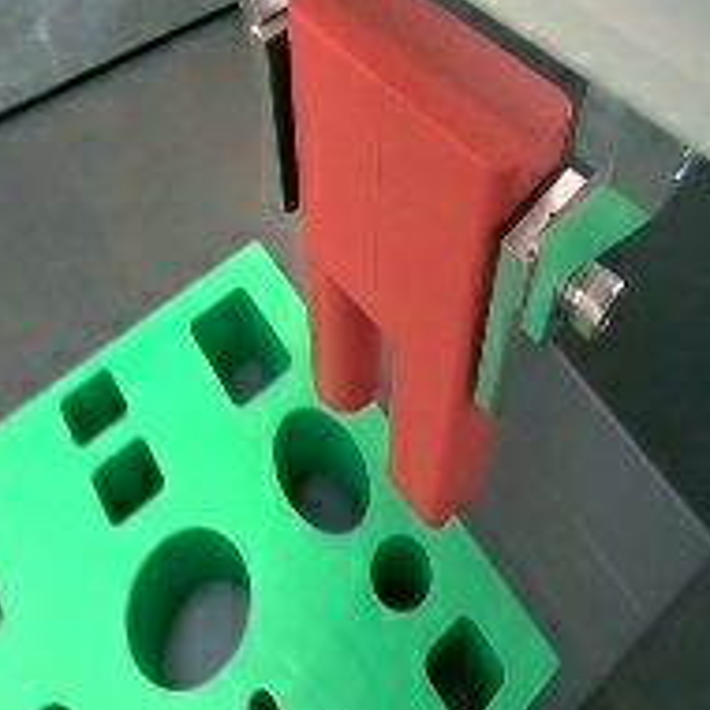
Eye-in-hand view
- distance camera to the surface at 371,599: 25 cm
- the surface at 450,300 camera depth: 12 cm
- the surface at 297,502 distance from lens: 32 cm
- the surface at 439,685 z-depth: 28 cm
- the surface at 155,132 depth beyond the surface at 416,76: 35 cm
